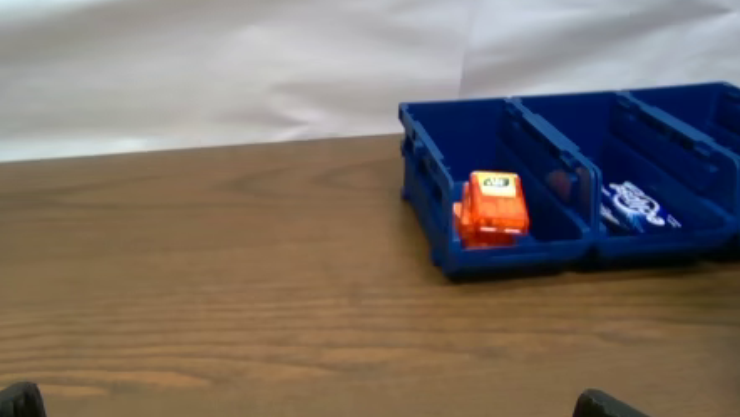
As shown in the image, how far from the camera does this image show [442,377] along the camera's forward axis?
1.067 feet

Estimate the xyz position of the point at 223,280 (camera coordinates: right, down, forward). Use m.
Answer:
(-0.111, 0.054, 0.398)

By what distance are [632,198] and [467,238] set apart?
14.5 centimetres

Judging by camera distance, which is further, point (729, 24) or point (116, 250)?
point (729, 24)

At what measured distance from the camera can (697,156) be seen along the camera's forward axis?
1.402 ft

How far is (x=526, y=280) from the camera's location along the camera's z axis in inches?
16.04

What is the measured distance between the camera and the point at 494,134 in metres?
0.508

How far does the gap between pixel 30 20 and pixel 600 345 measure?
0.578 meters

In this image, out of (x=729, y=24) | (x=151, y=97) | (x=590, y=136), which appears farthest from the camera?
(x=729, y=24)

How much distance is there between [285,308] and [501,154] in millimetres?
248

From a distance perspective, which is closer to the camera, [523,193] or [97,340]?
[97,340]

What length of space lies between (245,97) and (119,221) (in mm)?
201

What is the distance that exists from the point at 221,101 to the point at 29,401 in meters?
0.532

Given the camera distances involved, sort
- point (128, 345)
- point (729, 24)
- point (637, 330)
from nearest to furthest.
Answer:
point (128, 345) < point (637, 330) < point (729, 24)

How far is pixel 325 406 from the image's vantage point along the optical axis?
302mm

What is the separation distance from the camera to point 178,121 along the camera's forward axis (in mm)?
590

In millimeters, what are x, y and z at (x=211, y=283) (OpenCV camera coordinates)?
(-119, 57, 395)

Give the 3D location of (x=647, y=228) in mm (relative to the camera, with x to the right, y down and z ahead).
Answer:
(203, 15, 431)

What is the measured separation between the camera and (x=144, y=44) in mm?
542

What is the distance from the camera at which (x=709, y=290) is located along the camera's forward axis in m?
0.403

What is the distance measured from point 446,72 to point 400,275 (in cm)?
28.8

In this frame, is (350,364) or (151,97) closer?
(350,364)

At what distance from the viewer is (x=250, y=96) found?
58.7cm
